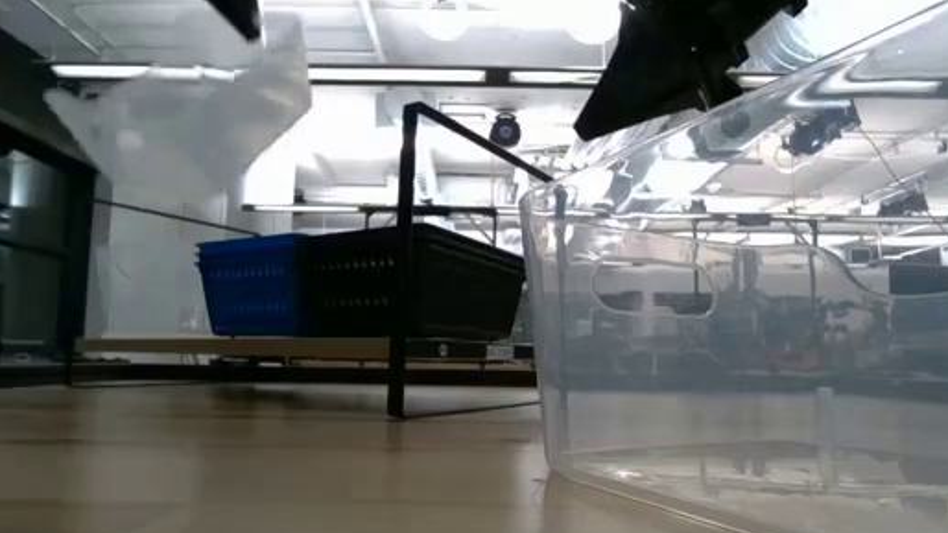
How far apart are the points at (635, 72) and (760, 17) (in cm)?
7.4
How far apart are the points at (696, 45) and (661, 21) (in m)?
0.027
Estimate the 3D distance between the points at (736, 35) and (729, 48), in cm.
0.8
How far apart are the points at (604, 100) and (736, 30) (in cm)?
8.3
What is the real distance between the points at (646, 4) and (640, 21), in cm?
1.1
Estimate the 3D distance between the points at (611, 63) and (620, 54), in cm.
0.8
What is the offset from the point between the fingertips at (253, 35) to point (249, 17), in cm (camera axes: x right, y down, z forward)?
0.2, -1.1, -1.6
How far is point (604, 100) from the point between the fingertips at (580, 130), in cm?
2.5
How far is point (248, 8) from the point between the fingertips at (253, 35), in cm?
2.5
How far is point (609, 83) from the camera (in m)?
0.380
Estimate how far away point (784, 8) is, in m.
0.358
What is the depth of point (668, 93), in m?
0.378
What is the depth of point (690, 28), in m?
0.342
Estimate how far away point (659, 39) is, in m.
0.342
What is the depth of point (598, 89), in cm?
38.6
